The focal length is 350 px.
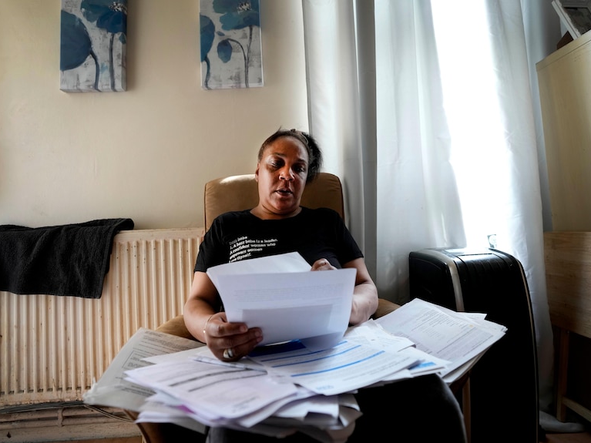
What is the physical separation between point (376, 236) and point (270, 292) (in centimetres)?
85

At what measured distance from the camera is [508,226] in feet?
4.25

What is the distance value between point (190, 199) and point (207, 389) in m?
1.04

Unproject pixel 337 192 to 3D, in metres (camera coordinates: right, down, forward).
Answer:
(0.15, -0.10, 1.23)

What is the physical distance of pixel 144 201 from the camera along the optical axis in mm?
1414

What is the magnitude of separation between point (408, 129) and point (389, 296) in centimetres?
64

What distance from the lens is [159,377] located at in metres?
0.52

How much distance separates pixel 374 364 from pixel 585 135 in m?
1.23

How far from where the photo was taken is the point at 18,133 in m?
1.40

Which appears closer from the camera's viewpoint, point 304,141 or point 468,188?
point 304,141

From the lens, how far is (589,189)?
121 cm

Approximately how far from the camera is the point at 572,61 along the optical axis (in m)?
1.24

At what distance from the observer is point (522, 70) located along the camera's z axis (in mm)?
1315

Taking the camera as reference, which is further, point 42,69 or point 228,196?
point 42,69

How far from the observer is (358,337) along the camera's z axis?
69 centimetres

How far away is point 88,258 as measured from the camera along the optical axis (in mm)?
1239

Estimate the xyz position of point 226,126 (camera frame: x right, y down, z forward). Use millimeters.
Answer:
(-281, -385, 1430)

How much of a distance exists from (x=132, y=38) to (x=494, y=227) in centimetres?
162

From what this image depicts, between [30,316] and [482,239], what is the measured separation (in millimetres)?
1707

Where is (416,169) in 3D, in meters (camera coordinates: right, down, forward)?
(0.47, -0.20, 1.34)
